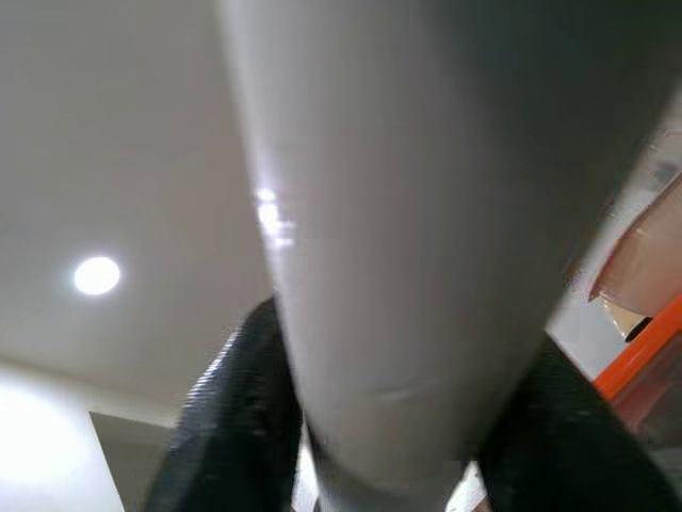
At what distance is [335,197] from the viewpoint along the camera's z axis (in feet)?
0.204

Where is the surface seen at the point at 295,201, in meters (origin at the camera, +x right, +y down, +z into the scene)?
(-0.007, -0.007, 0.064)

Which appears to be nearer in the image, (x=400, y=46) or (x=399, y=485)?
(x=400, y=46)

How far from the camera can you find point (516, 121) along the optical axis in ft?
0.179

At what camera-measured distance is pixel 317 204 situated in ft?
0.208

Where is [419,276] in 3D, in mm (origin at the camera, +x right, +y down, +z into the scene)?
(12, 4, 65)

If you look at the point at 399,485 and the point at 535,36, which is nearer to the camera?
the point at 535,36

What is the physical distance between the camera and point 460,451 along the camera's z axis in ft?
0.231

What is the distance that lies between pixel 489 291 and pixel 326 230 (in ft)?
0.087

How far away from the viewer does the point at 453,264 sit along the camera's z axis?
2.49 inches

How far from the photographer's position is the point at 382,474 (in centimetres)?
7.2

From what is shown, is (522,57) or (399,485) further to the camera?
(399,485)

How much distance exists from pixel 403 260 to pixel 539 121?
2.6 cm

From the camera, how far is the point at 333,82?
0.180 ft

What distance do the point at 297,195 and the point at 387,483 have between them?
5.1 centimetres

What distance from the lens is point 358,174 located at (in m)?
0.059

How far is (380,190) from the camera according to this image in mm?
59

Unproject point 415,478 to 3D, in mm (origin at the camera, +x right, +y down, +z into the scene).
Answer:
(12, 38, 72)
